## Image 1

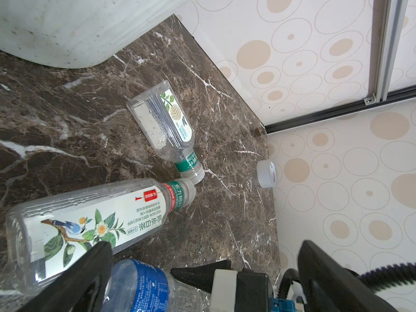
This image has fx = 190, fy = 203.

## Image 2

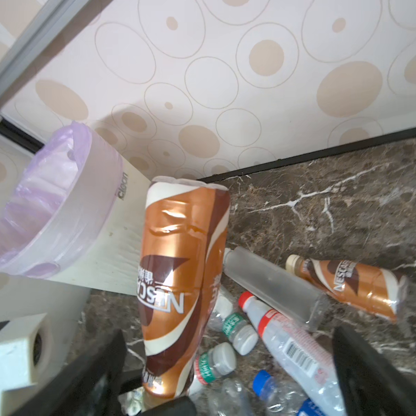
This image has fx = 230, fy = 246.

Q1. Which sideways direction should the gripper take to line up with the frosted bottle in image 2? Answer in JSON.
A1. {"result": "right"}

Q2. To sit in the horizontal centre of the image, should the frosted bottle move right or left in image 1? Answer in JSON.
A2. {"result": "right"}

